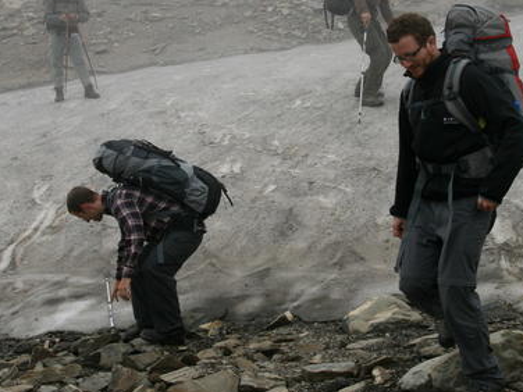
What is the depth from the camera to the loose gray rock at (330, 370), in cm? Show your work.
Edge pixels: (301, 371), (359, 368)
Physical size across the line of sight ≈ 39.7 cm
Size in pixels = √((359 - 301)² + (371 - 368)²) = 58 px
Focal length ≈ 760 px
Distance = focal length × physical size / size in pixels = 760 × 39.7 / 58 = 520.2 cm
